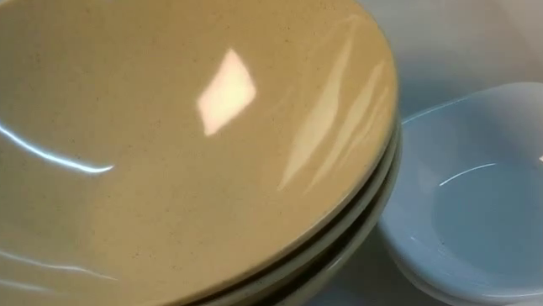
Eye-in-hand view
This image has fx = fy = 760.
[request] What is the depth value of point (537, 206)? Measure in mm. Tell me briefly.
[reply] It's about 375 millimeters away.
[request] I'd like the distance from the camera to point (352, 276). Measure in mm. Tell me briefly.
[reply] That's 383 millimeters.
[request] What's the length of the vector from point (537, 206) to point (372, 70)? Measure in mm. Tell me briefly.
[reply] The distance is about 113 millimeters.
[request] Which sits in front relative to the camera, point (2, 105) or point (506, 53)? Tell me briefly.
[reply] Point (2, 105), it seems.
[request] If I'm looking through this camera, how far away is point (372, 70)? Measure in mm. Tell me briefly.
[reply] It's roughly 345 millimeters from the lens.
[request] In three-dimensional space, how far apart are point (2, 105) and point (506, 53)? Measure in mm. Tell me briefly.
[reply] 325 millimeters
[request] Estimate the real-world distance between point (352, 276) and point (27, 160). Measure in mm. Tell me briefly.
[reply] Straight line: 171 millimeters.
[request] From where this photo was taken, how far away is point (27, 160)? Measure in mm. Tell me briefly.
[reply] That's 385 millimeters.
